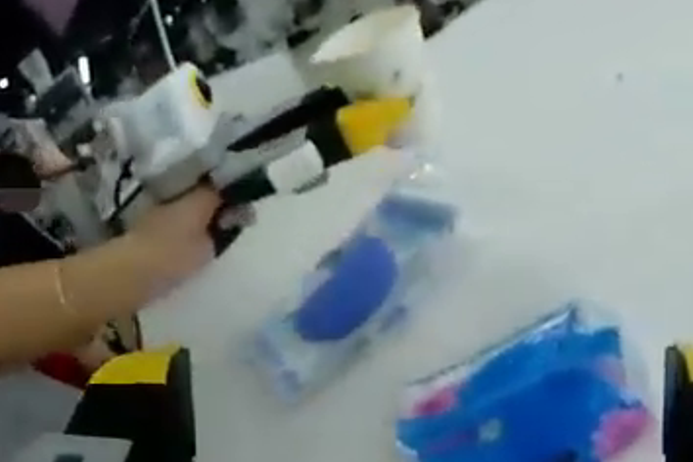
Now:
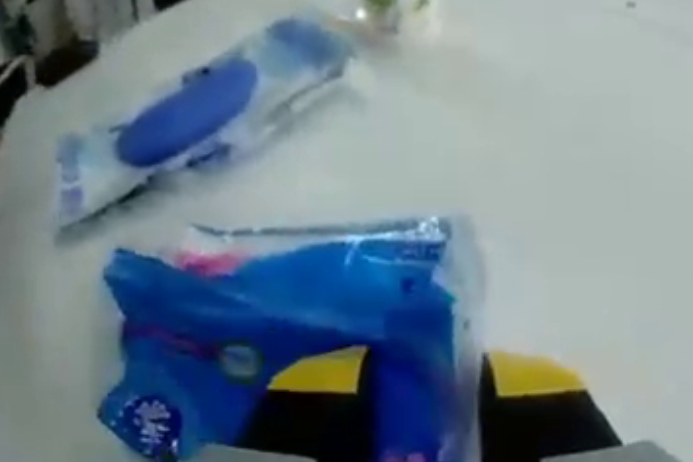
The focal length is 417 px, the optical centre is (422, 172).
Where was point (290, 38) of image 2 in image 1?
[398, 211]
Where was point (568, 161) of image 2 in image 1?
[622, 234]
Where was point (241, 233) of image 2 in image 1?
[446, 356]
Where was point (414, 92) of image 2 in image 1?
[506, 223]
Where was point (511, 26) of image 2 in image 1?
[544, 139]
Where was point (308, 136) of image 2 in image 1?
[452, 279]
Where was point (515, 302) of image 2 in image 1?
[622, 330]
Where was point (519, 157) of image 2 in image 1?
[592, 244]
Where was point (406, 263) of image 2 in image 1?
[562, 333]
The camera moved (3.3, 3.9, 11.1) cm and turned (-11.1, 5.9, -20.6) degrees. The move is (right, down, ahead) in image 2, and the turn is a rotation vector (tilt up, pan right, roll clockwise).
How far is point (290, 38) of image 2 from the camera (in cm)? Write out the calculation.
Same point in image 1: (398, 211)
Lens distortion: too large to triangulate
Depth by eye: about 25.8 cm
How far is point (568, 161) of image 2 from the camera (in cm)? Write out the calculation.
Same point in image 1: (622, 234)
Lens distortion: too large to triangulate
Depth by eye: about 18.7 cm
